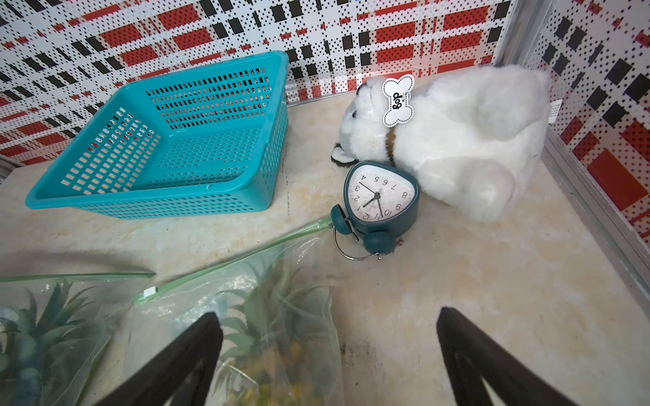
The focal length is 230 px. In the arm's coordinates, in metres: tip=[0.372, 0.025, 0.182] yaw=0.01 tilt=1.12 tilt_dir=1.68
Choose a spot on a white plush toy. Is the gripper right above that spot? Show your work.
White plush toy: pixel (468, 144)
Where the gripper would land: (363, 360)
Offset right in the picture ~ 0.126 m
Offset up in the picture ~ 0.160 m
Picture right, in the arm's axes = (cos(yaw), sin(yaw)) = (cos(0.01), sin(0.01)) = (1.000, 0.010)
Picture up, in the arm's axes = (-sin(yaw), cos(yaw)) = (-0.010, 1.000)
Move = offset right * picture right + offset up * picture up = 0.126 * (1.000, 0.010) + 0.160 * (-0.010, 1.000) = (0.124, 0.161) m
Goal = tip + move = (0.372, 0.025) + (0.124, 0.161) = (0.496, 0.186) m
Length of the move = sqrt(0.124**2 + 0.161**2) = 0.203 m
Lined up (within 0.02 m)? 0.203 >= 0.02, so no
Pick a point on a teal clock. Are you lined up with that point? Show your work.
Teal clock: pixel (382, 190)
Where the gripper would land: (363, 360)
Offset right in the picture ~ 0.040 m
Offset up in the picture ~ 0.150 m
Picture right, in the arm's axes = (cos(yaw), sin(yaw)) = (cos(0.01), sin(0.01)) = (1.000, 0.010)
Picture up, in the arm's axes = (-sin(yaw), cos(yaw)) = (-0.010, 1.000)
Move = offset right * picture right + offset up * picture up = 0.040 * (1.000, 0.010) + 0.150 * (-0.010, 1.000) = (0.038, 0.150) m
Goal = tip + move = (0.372, 0.025) + (0.038, 0.150) = (0.410, 0.175) m
Length of the move = sqrt(0.038**2 + 0.150**2) = 0.155 m
Lined up (within 0.02 m)? 0.155 >= 0.02, so no
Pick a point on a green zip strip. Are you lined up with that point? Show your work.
Green zip strip: pixel (323, 223)
Where the gripper would land: (363, 360)
Offset right in the picture ~ -0.041 m
Offset up in the picture ~ 0.149 m
Picture right, in the arm's axes = (cos(yaw), sin(yaw)) = (cos(0.01), sin(0.01)) = (1.000, 0.010)
Picture up, in the arm's axes = (-sin(yaw), cos(yaw)) = (-0.010, 1.000)
Move = offset right * picture right + offset up * picture up = -0.041 * (1.000, 0.010) + 0.149 * (-0.010, 1.000) = (-0.042, 0.149) m
Goal = tip + move = (0.372, 0.025) + (-0.042, 0.149) = (0.330, 0.174) m
Length of the move = sqrt((-0.042)**2 + 0.149**2) = 0.155 m
Lined up (within 0.02 m)? 0.155 >= 0.02, so no
